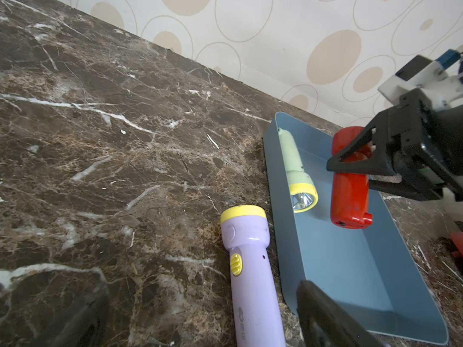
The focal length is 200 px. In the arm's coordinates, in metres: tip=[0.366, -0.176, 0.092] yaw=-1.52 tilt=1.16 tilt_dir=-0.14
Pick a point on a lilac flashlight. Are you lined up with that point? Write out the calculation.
Lilac flashlight: pixel (244, 220)
Spot straight below the gripper: (159, 313)
Error right in the picture ≈ 0.058 m
Error up in the picture ≈ 0.065 m
Picture right, in the arm's axes = (cos(yaw), sin(yaw)) = (cos(-1.52), sin(-1.52)) = (0.051, -0.999)
Picture up, in the arm's axes = (-sin(yaw), cos(yaw)) = (0.999, 0.051)
Move = error right × picture right + error up × picture up = 0.058 × (0.051, -0.999) + 0.065 × (0.999, 0.051) = (0.068, -0.055) m
New position = tip + move = (0.366, -0.176) + (0.068, -0.055) = (0.434, -0.231) m
Length of the move = √(0.068² + (-0.055)²) = 0.087 m
Lined up (within 0.02 m)? 0.087 ≥ 0.02, so no
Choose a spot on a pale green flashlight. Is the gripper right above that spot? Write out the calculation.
Pale green flashlight: pixel (301, 186)
Spot straight below the gripper: (159, 313)
Error right in the picture ≈ 0.145 m
Error up in the picture ≈ 0.123 m
Picture right, in the arm's axes = (cos(yaw), sin(yaw)) = (cos(-1.52), sin(-1.52)) = (0.051, -0.999)
Picture up, in the arm's axes = (-sin(yaw), cos(yaw)) = (0.999, 0.051)
Move = error right × picture right + error up × picture up = 0.145 × (0.051, -0.999) + 0.123 × (0.999, 0.051) = (0.130, -0.139) m
New position = tip + move = (0.366, -0.176) + (0.130, -0.139) = (0.496, -0.315) m
Length of the move = √(0.130² + (-0.139)²) = 0.190 m
Lined up (within 0.02 m)? 0.190 ≥ 0.02, so no
